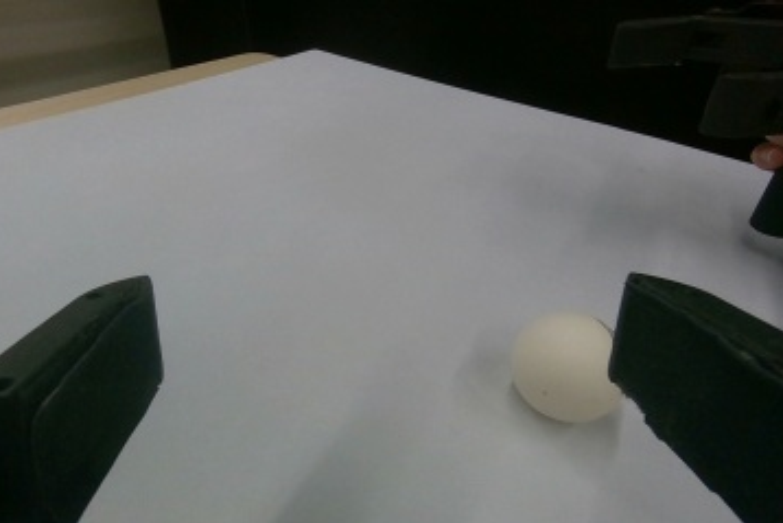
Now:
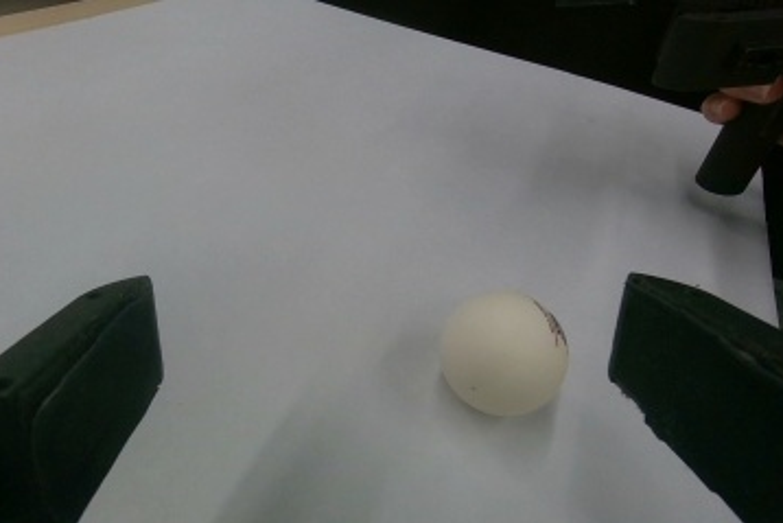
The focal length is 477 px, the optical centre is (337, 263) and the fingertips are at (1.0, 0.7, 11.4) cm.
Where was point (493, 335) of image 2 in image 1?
[562, 345]
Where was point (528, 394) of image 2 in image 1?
[595, 399]
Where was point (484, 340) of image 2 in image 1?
[553, 349]
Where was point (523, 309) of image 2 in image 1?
[588, 325]
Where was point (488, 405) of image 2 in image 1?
[558, 411]
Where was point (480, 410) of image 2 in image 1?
[550, 416]
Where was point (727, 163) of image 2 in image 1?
[780, 206]
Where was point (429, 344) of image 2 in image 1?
[500, 360]
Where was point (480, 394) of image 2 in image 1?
[550, 399]
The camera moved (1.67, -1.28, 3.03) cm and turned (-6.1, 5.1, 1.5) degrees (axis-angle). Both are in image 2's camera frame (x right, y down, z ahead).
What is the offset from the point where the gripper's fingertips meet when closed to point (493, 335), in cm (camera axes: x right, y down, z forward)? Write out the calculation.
Same point in image 1: (562, 345)
Lens distortion: small
With the camera's turn undone = (562, 345) rotated by (6.1, -5.1, -1.5) degrees = (511, 286)
Disparity in y = 286 - 335 = -49 px
Pixels from centre = 286 - 263 = 23 px
Depth = (focal length × move down - pixels from centre × move ahead) / disparity = (477 × (-1.28) - 23 × 3.03) / (-49) = (-610.56 - 69.69) / (-49) = -680.25 / (-49) = 13.9 cm
Right of the camera = (x - centre x) × depth / focal length = (493 - 337) × 13.9 / 477 = 4.5 cm
Down from the camera = (y - centre y) × depth / focal length = (335 - 263) × 13.9 / 477 = 2.1 cm
Offset = (right, down, depth) - fingertips = (4.5, 2.1, 13.9) - (1.0, 0.7, 11.4) = (3.5, 1.4, 2.5) cm
If I closed now, would that point be between the fingertips? no
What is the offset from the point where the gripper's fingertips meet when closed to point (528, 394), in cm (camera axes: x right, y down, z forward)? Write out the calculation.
Same point in image 1: (595, 399)
Lens distortion: small
With the camera's turn undone = (595, 399) rotated by (6.1, -5.1, -1.5) degrees = (540, 335)
Disparity in y = 335 - 394 = -59 px
Pixels from centre = 335 - 263 = 72 px
Depth = (focal length × move down - pixels from centre × move ahead) / disparity = (477 × (-1.28) - 72 × 3.03) / (-59) = (-610.56 - 218.16) / (-59) = -828.72 / (-59) = 14.0 cm
Right of the camera = (x - centre x) × depth / focal length = (528 - 337) × 14.0 / 477 = 5.6 cm
Down from the camera = (y - centre y) × depth / focal length = (394 - 263) × 14.0 / 477 = 3.8 cm
Offset = (right, down, depth) - fingertips = (5.6, 3.8, 14.0) - (1.0, 0.7, 11.4) = (4.6, 3.1, 2.6) cm
If I closed now, would that point be between the fingertips? no
